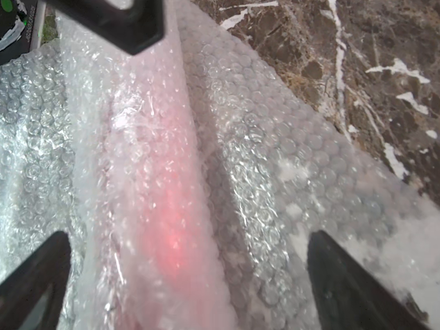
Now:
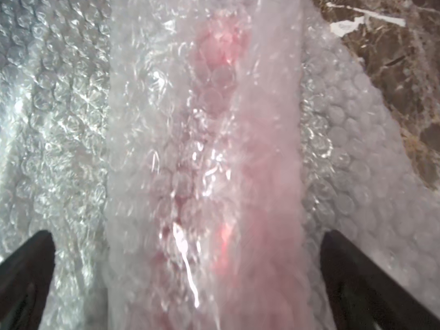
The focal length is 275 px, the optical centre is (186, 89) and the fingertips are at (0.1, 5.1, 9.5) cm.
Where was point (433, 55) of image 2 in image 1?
[302, 17]
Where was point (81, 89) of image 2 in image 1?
[58, 114]
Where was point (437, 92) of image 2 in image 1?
[309, 40]
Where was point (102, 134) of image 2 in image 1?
[74, 139]
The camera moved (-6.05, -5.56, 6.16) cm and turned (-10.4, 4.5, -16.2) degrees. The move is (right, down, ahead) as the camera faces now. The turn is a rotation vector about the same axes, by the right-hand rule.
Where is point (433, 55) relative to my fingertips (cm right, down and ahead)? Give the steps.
Same point in image 1: (302, 17)
Lens distortion: small
Corrected for the turn = (302, 17) rotated by (10.4, -4.5, 16.2) degrees = (306, -1)
Parallax in x = 306 - 433 = -127 px
Pixels from centre = 306 - 186 = 120 px
Depth = (focal length × move right - pixels from centre × move ahead) / parallax = (275 × (-6.05) - 120 × 6.16) / (-127) = (-1663.75 - 739.2) / (-127) = -2402.95 / (-127) = 18.9 cm
Right of the camera ≈ 17.1 cm
Down from the camera ≈ -2.2 cm
Offset = (right, down, depth) - fingertips = (17.1, -2.2, 18.9) - (0.1, 5.1, 9.5) = (17.0, -7.3, 9.4) cm
Between the fingers? no
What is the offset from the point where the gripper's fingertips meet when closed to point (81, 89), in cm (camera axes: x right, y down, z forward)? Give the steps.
Same point in image 1: (58, 114)
Lens distortion: small
Corrected for the turn = (58, 114) rotated by (10.4, -4.5, 16.2) degrees = (34, 23)
Parallax in y = 23 - 89 = -66 px
Pixels from centre = 23 - 89 = -66 px
Depth = (focal length × move down - pixels from centre × move ahead) / parallax = (275 × (-5.56) - (-66) × 6.16) / (-66) = (-1529 - (-406.56)) / (-66) = -1122.44 / (-66) = 17.0 cm
Right of the camera = (x - centre x) × depth / focal length = (81 - 186) × 17.0 / 275 = -6.5 cm
Down from the camera = (y - centre y) × depth / focal length = (89 - 89) × 17.0 / 275 = 0.0 cm
Offset = (right, down, depth) - fingertips = (-6.5, 0.0, 17.0) - (0.1, 5.1, 9.5) = (-6.6, -5.1, 7.5) cm
Between the fingers? no
